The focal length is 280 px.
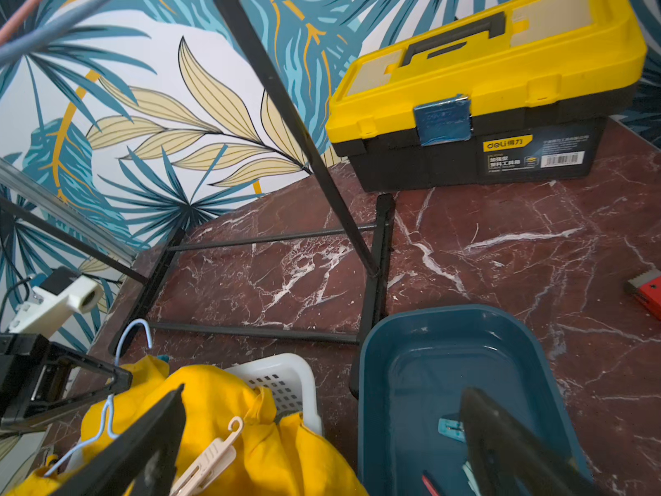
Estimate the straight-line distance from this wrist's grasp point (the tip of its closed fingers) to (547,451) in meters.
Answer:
0.061

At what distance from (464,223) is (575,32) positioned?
22.4 centimetres

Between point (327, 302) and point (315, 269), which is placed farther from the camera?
point (315, 269)

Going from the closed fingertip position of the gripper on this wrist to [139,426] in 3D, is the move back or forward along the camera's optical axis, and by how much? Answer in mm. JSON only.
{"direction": "back", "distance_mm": 21}

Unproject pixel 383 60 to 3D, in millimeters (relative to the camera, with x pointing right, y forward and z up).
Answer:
(85, 446, 281)

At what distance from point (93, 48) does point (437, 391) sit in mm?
781

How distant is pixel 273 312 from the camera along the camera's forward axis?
1.594 feet

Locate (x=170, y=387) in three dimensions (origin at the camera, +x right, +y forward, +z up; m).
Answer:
(-0.169, 0.289, -0.136)

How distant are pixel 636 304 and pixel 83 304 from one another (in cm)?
59.2

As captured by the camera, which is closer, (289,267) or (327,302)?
(327,302)

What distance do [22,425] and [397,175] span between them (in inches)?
20.83

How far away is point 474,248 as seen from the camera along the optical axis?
39.7 cm

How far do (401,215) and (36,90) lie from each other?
0.774 meters

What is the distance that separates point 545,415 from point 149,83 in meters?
0.775

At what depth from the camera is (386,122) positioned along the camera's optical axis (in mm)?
400

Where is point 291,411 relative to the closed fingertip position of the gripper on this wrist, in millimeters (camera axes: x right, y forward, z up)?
(-46, 245, -137)

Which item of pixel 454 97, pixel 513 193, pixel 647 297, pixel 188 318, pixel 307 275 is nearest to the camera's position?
pixel 647 297

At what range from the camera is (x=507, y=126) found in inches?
13.82

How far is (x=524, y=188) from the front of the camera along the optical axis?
41.7 cm

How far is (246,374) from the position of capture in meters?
0.312

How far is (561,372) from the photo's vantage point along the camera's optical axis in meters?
0.284

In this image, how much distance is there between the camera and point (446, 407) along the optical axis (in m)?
0.302

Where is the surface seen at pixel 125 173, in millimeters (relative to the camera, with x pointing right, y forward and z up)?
(-525, 691, 178)

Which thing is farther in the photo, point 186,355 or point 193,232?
point 193,232

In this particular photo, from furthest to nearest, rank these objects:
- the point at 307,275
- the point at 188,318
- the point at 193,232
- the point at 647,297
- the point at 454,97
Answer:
the point at 193,232 > the point at 188,318 > the point at 307,275 > the point at 454,97 > the point at 647,297

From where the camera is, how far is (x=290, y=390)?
1.055ft

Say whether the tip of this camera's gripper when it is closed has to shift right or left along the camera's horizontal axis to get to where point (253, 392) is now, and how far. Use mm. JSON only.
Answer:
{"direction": "left", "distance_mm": 77}
